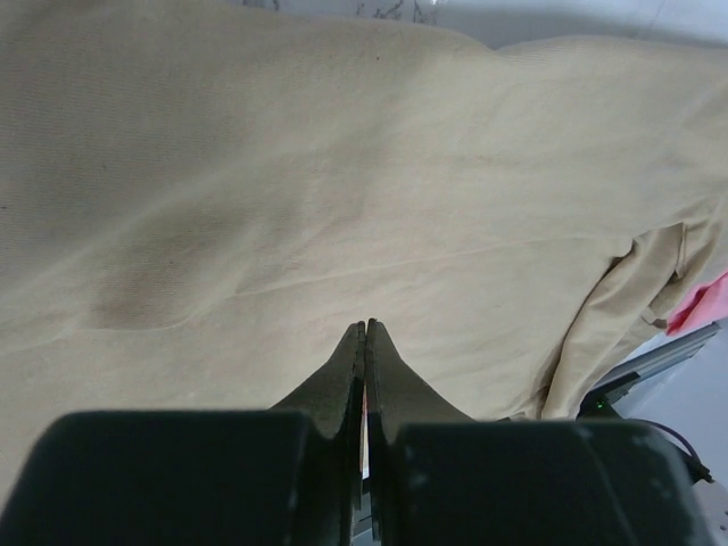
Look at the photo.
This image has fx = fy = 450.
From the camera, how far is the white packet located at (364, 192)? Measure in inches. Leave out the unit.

not visible

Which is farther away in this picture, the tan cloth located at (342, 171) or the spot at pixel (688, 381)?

spot at pixel (688, 381)

